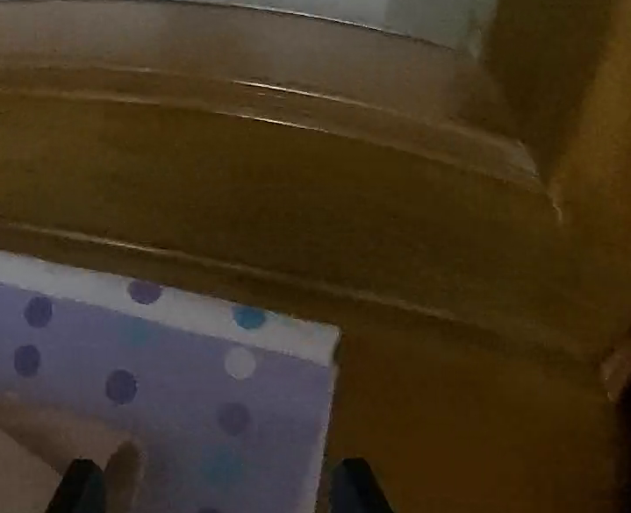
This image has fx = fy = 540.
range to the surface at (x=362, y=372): 19 cm.
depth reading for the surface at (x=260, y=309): 20 cm.
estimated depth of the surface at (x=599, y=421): 20 cm.
